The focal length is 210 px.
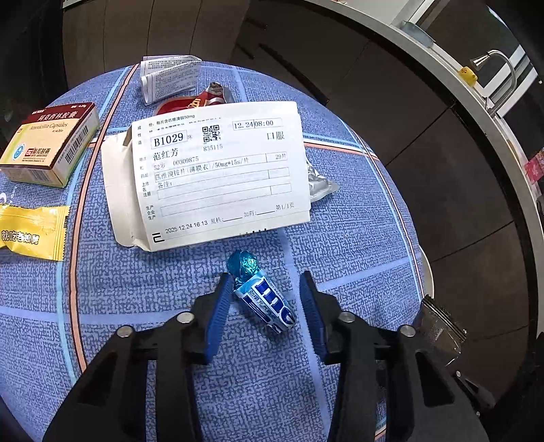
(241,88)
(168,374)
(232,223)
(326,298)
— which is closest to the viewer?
(168,374)

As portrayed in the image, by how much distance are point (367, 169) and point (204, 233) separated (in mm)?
220

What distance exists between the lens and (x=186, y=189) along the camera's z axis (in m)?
0.103

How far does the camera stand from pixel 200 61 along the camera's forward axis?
0.548ft

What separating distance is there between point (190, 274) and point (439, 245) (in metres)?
0.652

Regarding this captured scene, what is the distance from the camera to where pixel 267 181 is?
11.5 cm

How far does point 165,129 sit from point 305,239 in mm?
126

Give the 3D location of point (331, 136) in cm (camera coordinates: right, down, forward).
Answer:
(8.3, -11.9, 24.3)

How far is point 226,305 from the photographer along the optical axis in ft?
0.330

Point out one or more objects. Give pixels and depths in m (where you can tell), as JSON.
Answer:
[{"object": "red wrapper", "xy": [194, 101], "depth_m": 0.150}, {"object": "silver foil pack", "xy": [317, 181], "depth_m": 0.177}, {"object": "medicine box", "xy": [50, 142]}, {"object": "yellow sachet", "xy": [32, 232]}, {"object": "white prescription bag", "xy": [217, 174], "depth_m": 0.106}, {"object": "folded leaflet", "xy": [170, 77], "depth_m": 0.157}]

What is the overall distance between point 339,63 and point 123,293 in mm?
860

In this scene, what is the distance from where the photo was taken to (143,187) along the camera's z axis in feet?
0.312

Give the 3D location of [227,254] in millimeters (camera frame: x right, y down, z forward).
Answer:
(-27, 18, 138)

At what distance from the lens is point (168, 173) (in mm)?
98

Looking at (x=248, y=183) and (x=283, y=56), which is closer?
(x=248, y=183)

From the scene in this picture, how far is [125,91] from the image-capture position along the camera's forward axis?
16.7cm

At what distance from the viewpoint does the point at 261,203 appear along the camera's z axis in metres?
0.117

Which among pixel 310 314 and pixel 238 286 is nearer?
pixel 310 314
